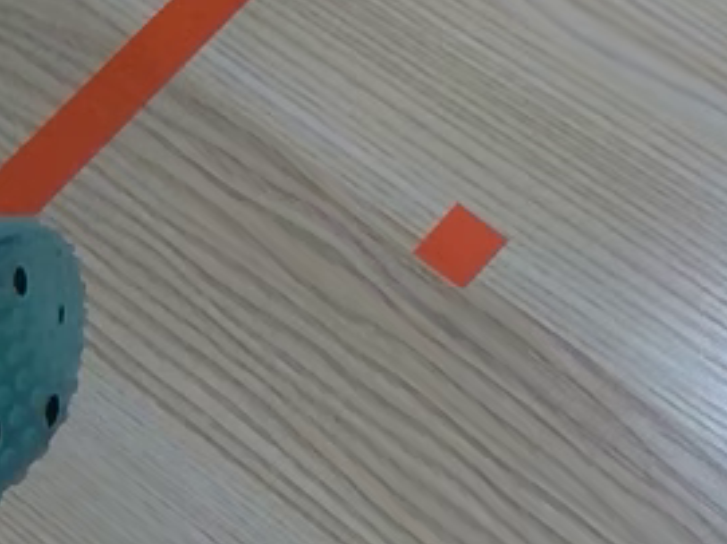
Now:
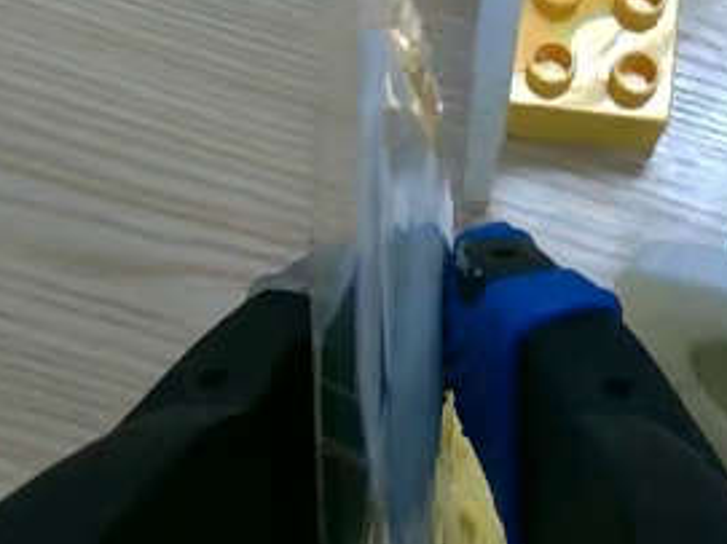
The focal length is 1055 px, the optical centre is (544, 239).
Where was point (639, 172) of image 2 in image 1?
out of view
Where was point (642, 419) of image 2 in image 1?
on the gripper
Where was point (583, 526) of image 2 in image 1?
on the gripper
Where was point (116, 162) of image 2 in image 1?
out of view
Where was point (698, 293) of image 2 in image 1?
out of view
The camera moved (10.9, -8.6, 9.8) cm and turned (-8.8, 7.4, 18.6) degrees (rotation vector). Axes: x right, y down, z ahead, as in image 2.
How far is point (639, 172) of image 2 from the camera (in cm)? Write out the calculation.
Same point in image 1: out of view, so can't triangulate
Depth ≈ 22.4 cm
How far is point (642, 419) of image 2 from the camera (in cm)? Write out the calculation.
Same point in image 1: it moves with the camera, so can't triangulate
Depth ≈ 8.6 cm
